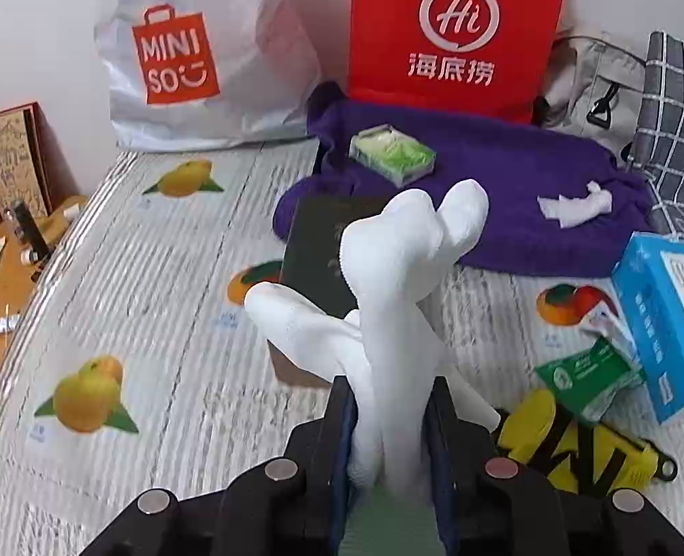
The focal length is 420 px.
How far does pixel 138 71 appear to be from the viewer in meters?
0.354

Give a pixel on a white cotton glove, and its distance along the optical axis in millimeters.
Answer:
(395,301), 112 millimeters

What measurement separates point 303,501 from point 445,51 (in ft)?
1.479

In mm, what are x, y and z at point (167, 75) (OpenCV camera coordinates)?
(-173, -194, 348)

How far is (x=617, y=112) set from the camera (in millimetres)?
412

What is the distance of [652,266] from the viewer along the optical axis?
26.9cm

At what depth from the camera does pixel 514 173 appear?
431 mm

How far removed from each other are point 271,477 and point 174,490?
0.192m

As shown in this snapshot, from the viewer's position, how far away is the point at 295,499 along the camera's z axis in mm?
71

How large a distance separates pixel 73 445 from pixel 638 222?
0.528 meters

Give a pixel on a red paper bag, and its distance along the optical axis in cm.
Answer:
(457, 15), 36.4 cm

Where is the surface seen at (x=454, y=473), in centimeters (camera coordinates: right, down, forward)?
(2.1, 3.8, 7.3)

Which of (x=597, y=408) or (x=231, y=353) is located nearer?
(x=597, y=408)

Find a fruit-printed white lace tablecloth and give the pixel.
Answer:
[156, 328]

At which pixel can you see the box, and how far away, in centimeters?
(319,246), 26.4 centimeters

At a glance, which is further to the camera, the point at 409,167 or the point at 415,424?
the point at 409,167

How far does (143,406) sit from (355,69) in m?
0.395

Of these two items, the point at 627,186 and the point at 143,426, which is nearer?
the point at 143,426

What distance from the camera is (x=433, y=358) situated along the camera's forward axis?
114 mm

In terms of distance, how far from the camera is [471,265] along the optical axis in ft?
1.096

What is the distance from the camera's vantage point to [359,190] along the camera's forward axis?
38.1 cm

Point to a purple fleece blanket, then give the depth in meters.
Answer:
(504, 178), 0.423 meters
